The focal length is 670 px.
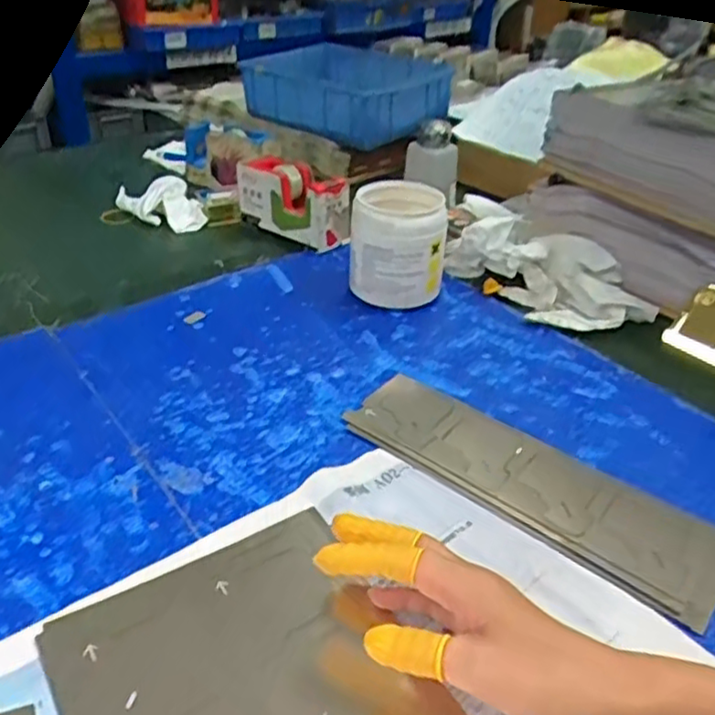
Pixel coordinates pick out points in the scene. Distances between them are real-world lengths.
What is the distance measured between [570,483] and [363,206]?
12.34 inches

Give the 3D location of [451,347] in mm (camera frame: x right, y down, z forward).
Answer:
(89, -9, 638)

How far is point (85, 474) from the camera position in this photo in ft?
1.59

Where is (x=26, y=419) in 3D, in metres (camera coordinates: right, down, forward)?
(-0.260, 0.048, 0.530)

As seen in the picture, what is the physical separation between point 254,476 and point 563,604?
0.739 feet

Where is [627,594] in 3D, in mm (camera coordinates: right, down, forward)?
(167, 147, 418)

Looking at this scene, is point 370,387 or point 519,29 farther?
point 519,29

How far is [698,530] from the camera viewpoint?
0.46 m

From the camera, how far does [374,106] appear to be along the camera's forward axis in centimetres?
88.0

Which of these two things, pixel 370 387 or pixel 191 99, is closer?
pixel 370 387

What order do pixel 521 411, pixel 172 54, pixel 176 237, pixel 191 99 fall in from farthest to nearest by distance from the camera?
pixel 172 54, pixel 191 99, pixel 176 237, pixel 521 411

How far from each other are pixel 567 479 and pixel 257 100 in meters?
0.75

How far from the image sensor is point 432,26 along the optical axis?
2155mm

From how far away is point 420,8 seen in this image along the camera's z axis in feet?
6.83

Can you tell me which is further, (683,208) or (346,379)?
(683,208)

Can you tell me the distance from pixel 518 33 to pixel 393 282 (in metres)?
2.04

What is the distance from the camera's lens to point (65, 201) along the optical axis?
2.907 ft

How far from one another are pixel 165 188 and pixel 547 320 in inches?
19.11

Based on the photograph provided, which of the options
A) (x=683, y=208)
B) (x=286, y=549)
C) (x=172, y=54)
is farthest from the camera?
(x=172, y=54)

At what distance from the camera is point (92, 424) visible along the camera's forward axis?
52.9 centimetres

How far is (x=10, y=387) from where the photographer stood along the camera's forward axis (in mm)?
562

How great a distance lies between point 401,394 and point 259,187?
0.36 meters

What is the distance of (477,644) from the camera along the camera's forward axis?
0.31m
